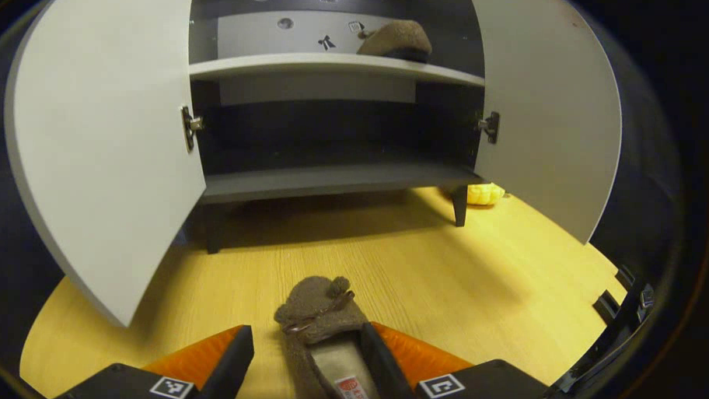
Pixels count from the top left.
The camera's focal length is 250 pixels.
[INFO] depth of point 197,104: 29cm
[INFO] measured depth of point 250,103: 50cm
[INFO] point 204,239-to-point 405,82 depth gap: 20cm
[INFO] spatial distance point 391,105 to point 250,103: 35cm
